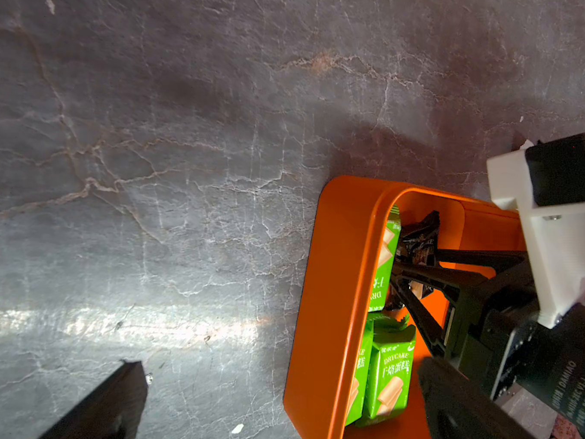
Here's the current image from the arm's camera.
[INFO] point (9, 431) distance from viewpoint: 141 mm
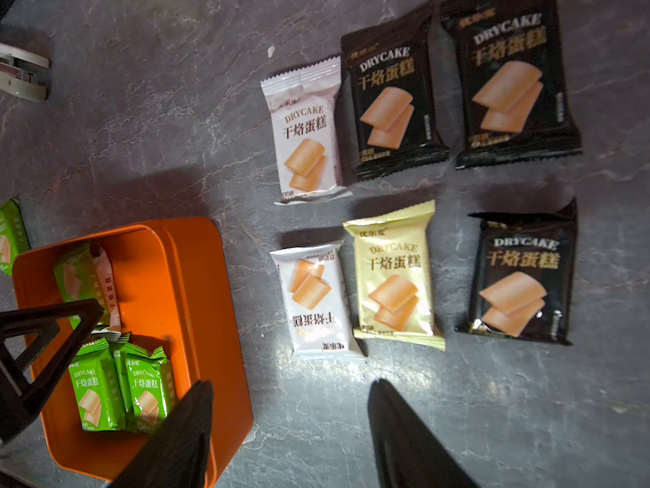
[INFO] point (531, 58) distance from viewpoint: 157 mm
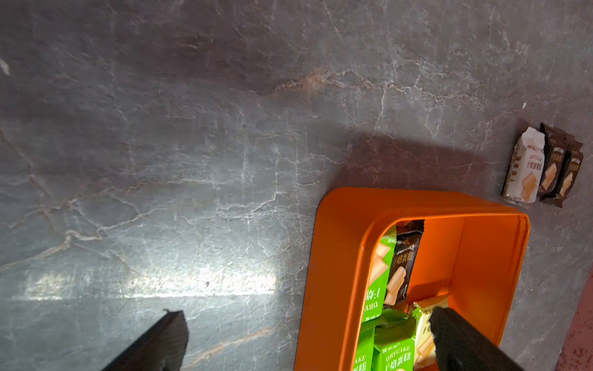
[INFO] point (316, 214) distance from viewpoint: 190 mm
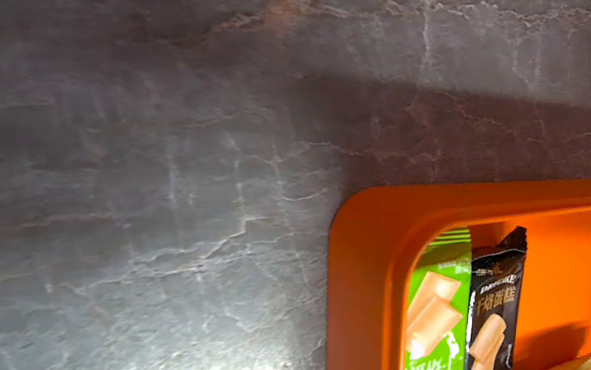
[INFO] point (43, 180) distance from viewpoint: 151 mm
